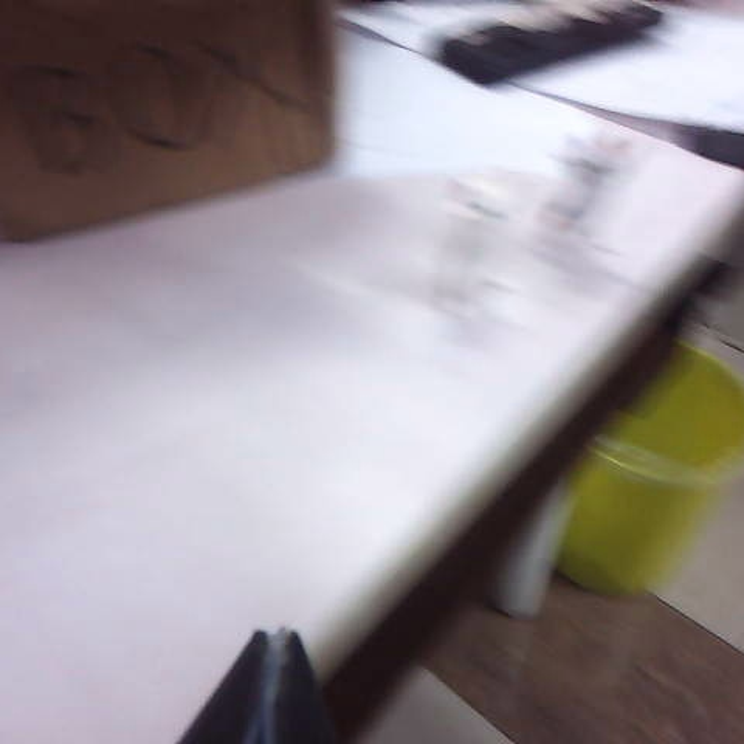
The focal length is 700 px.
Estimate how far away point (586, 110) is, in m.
0.44
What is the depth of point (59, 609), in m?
0.20
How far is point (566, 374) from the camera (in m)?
0.27
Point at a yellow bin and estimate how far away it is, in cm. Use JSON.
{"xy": [650, 479], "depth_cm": 78.0}
